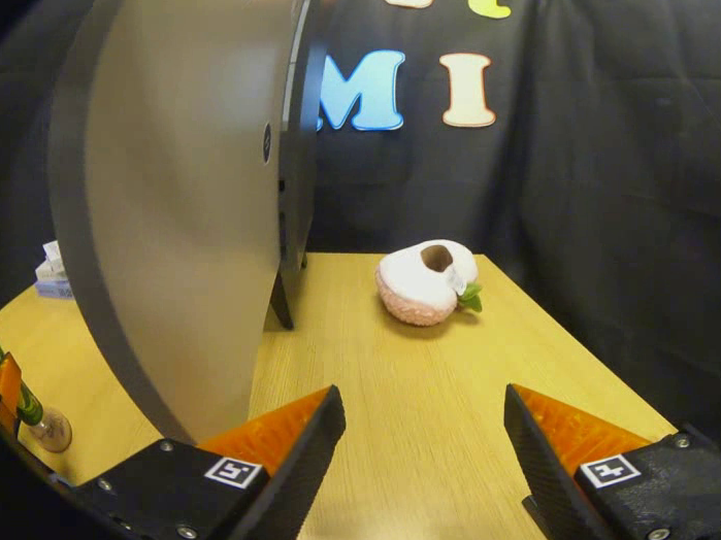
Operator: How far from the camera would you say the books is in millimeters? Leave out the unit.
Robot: books not found
Operator: How far away from the viewer does the spot at pixel column 556, row 183 sit in millimeters? Leave out the unit.
Robot: 803
